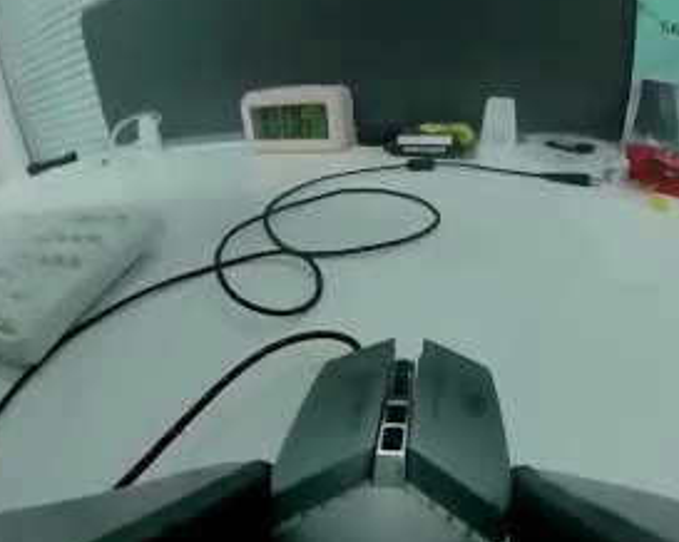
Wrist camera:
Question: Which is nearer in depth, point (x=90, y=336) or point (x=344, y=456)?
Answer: point (x=344, y=456)

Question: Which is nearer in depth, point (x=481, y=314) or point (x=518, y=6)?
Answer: point (x=481, y=314)

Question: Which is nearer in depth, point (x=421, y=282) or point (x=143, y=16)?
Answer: point (x=421, y=282)

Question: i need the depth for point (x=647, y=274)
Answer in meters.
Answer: ~0.191 metres

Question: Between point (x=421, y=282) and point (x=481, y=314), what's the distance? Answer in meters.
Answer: ~0.042 metres

